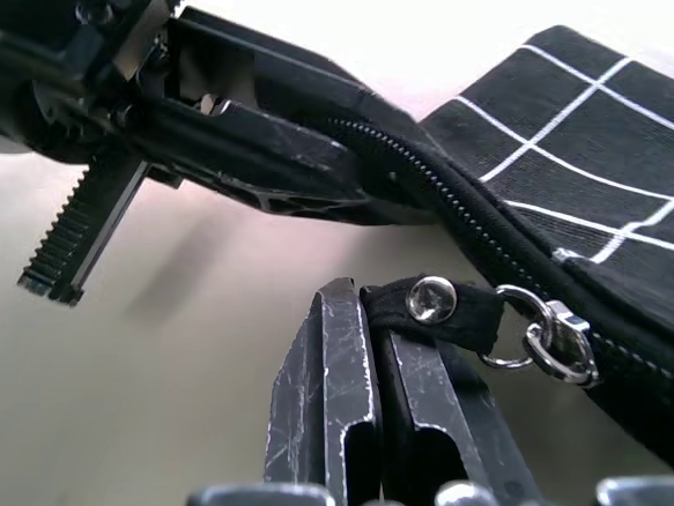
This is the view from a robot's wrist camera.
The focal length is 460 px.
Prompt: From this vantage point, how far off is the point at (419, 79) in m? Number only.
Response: 0.176

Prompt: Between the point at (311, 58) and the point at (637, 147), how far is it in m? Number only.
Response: 0.106

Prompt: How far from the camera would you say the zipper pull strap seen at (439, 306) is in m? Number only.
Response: 0.073

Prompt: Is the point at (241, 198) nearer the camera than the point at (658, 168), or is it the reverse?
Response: point at (241, 198)

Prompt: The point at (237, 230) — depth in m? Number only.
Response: 0.152

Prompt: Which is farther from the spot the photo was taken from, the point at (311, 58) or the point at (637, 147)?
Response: point at (637, 147)

